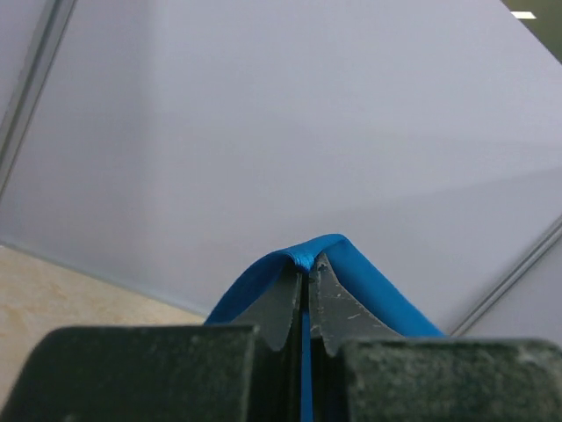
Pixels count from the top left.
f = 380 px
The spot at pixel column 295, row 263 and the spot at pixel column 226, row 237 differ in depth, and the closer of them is the spot at pixel column 295, row 263.
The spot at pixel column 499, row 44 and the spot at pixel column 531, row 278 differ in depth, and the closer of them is the spot at pixel column 499, row 44.
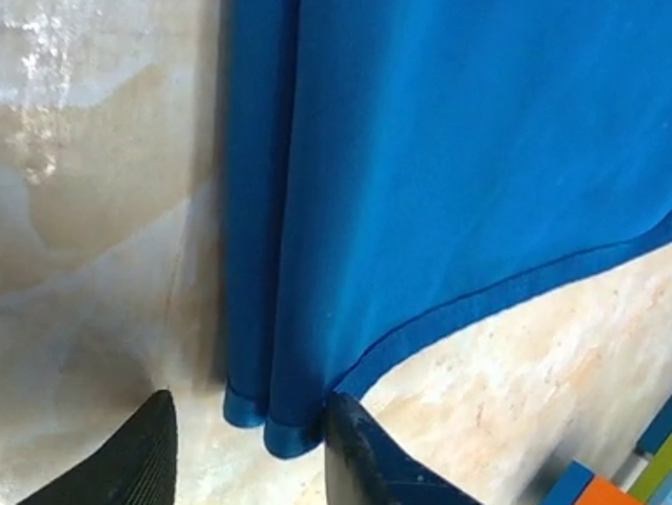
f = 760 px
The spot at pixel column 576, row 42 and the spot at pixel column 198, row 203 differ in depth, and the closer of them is the spot at pixel column 198, row 203.
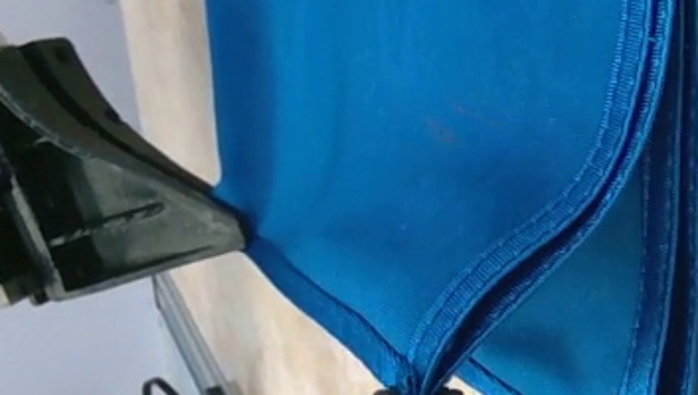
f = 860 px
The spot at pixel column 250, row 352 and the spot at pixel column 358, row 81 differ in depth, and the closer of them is the spot at pixel column 358, row 81.
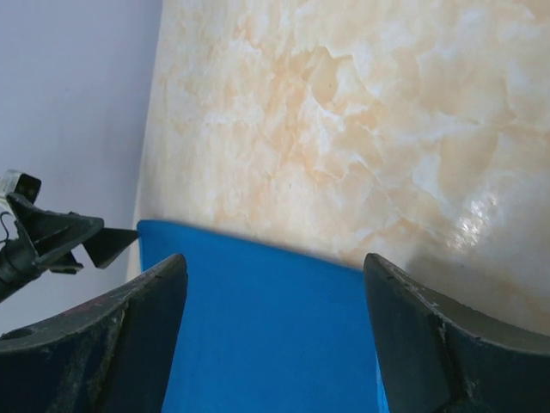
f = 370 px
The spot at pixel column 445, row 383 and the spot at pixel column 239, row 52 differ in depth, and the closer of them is the spot at pixel column 445, row 383.
